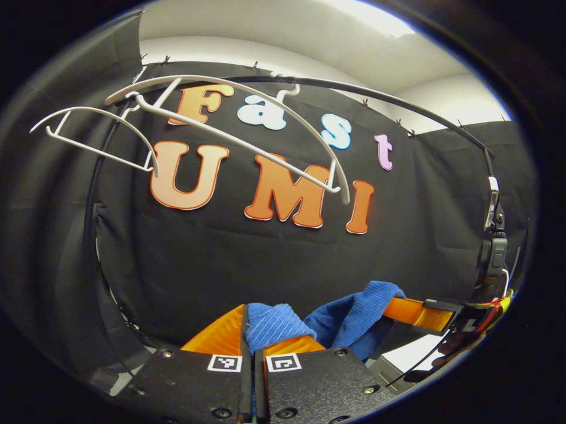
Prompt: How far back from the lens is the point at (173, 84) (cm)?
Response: approximately 13.6 cm

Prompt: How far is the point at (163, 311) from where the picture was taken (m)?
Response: approximately 0.668 m

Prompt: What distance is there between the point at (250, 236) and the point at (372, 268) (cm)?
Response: approximately 68.3 cm

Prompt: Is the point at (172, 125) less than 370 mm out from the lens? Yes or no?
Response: no

